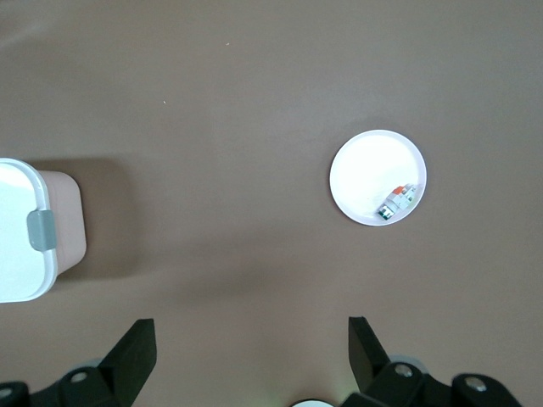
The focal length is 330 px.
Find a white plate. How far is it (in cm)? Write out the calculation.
Location: (377, 161)
Edges: (343, 212), (412, 143)
Size in the image = √((412 − 343)² + (212 − 143)²) = 98 px
Physical size ≈ 18.5 cm
Depth = focal length × physical size ÷ size in the image = 330 × 18.5 ÷ 98 = 62.3 cm
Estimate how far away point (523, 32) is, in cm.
60.8
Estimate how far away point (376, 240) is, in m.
0.663
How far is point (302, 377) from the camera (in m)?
0.704
